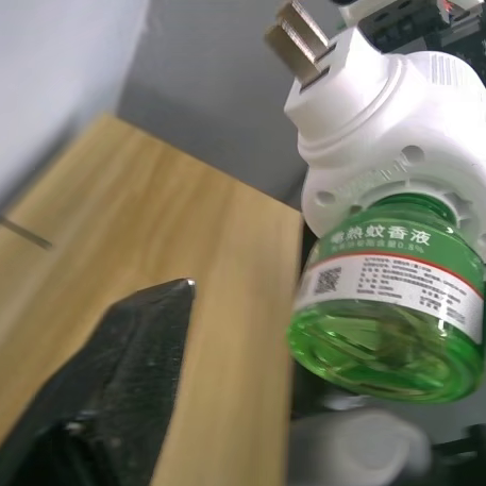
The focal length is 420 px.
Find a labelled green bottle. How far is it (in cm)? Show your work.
Pixel: (394, 312)
Edges: (299, 296), (482, 300)
Size in the image = √((482 − 299)² + (300 − 296)²) = 183 px
Actual size ≈ 3.9 cm
Depth = focal length × actual size / size in the image = 420 × 3.9 / 183 = 9.0 cm
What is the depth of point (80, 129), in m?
0.495
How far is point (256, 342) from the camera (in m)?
0.396
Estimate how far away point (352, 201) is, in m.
0.113
